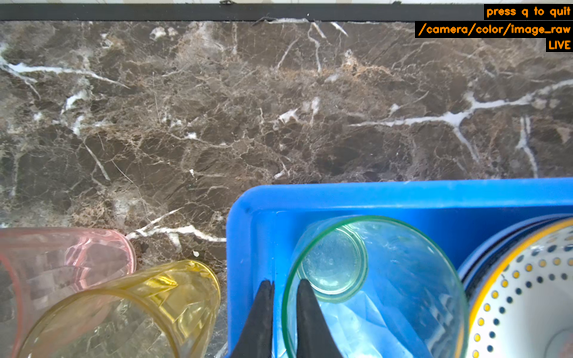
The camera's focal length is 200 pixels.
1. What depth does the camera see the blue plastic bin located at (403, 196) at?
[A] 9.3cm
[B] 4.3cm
A
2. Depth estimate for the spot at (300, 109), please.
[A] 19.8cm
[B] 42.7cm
A
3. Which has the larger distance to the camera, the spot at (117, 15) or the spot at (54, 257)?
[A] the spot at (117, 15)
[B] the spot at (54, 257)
A
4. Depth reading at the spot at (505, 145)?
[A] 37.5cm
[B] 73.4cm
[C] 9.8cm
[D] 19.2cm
D
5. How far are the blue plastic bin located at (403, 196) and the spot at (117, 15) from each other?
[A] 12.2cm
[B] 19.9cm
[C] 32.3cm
C
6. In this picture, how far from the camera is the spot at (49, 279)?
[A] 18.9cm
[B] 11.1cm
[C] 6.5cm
A
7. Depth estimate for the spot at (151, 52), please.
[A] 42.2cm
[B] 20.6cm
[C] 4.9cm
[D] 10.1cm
B
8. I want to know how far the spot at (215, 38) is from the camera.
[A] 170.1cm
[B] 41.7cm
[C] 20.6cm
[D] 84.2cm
C
